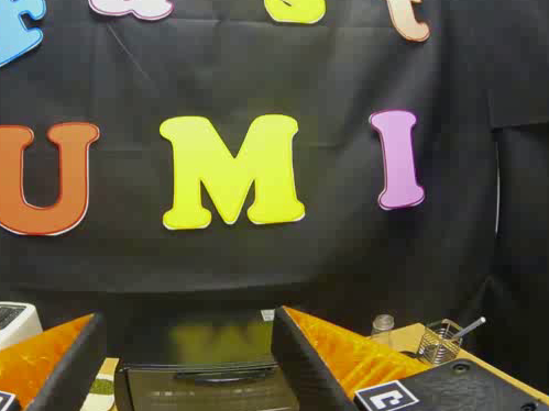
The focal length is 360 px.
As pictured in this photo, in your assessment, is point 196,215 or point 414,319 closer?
point 196,215

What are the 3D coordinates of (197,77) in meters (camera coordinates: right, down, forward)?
(-0.178, -0.353, 0.784)

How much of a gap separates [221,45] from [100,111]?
0.359m

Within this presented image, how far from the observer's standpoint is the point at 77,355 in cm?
10.1

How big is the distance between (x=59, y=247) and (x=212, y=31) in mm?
721

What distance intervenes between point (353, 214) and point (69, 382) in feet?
2.810

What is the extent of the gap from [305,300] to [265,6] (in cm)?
88.8

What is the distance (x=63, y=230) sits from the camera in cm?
70.1

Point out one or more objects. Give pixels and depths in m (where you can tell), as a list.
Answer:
- black electric oven [207,385]
- small dish [98,397]: 0.512 m

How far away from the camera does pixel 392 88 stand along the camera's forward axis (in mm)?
927

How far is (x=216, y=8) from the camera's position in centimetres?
77.7

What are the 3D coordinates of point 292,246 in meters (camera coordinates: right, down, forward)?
(0.046, 0.115, 0.863)

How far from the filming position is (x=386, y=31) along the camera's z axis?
90.1 cm

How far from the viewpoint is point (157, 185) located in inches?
30.59

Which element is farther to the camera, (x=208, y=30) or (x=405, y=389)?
(x=208, y=30)

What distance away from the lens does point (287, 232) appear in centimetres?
86.1

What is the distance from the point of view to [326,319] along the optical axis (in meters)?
0.904

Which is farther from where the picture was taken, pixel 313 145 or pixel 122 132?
pixel 313 145
